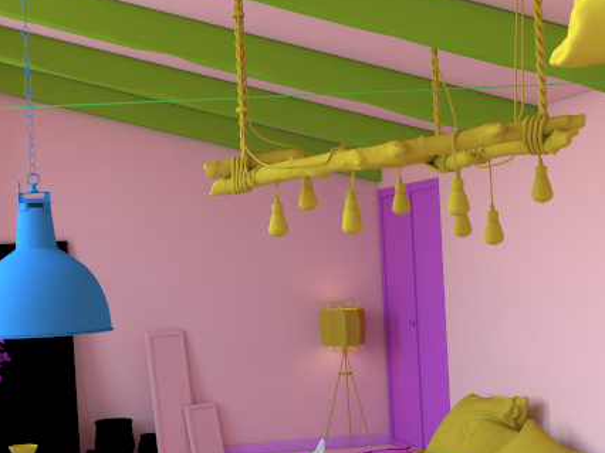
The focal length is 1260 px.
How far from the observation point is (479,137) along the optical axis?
596cm

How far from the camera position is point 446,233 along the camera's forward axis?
11118 mm

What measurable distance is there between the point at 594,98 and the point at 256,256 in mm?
4794

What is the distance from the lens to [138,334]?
40.0 ft

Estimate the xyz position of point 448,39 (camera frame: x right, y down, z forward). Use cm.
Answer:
(79, -102, 700)

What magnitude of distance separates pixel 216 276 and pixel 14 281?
8148mm

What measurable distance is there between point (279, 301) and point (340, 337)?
77cm

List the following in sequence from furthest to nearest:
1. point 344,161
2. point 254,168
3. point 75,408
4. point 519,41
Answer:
point 75,408 → point 519,41 → point 254,168 → point 344,161

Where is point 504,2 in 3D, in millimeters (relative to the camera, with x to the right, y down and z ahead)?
(1088, -1212, 6953)

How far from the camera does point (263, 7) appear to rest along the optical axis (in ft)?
26.3

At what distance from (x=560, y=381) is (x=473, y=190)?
6.57ft

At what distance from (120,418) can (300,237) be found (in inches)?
99.6

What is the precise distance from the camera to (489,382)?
34.0ft

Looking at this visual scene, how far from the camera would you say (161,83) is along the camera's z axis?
10444 mm

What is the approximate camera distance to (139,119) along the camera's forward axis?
12.1 meters

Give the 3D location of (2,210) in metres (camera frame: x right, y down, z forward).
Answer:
(-2.87, -0.15, 11.88)

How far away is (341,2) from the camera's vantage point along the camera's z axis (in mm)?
6848

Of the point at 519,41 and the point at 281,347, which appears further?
the point at 281,347

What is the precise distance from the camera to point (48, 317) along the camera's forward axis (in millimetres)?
4222

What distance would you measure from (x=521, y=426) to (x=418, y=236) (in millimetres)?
2870

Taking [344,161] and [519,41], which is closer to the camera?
[344,161]

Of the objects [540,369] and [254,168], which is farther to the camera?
[540,369]

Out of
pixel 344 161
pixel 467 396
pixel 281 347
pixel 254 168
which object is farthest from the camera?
pixel 281 347
